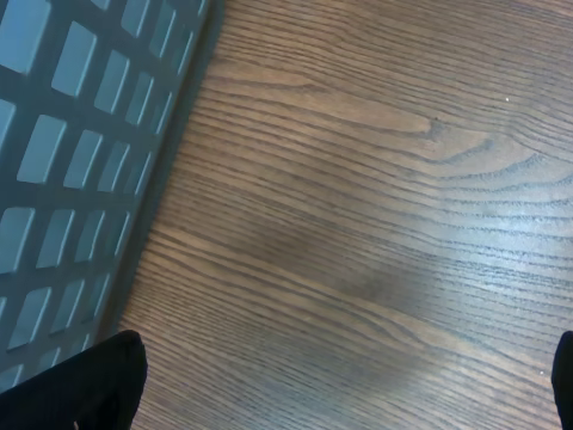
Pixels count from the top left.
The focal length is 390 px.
the grey basket at (82, 67) z-depth	15 centimetres
jaw alignment to the grey basket at (82, 67)	Left 10 centimetres / up 6 centimetres
